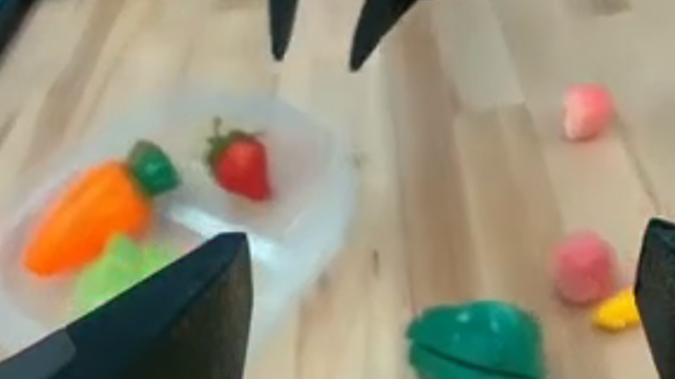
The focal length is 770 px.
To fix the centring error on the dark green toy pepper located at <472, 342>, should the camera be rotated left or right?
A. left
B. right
B
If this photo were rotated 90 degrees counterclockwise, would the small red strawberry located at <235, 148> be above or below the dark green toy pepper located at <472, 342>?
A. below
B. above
A
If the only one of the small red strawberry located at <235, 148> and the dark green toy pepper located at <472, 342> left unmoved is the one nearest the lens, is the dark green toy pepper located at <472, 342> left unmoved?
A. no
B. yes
B
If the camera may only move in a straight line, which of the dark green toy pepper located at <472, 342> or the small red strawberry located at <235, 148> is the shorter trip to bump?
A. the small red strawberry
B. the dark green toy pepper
B
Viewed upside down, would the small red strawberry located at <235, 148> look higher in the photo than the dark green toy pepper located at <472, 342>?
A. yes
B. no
B
